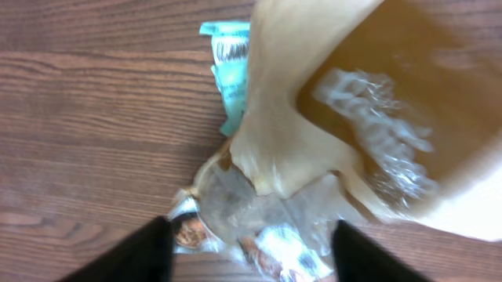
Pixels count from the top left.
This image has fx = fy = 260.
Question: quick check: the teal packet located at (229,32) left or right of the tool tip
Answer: left

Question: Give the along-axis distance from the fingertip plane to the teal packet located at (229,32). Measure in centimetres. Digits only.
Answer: 12.3

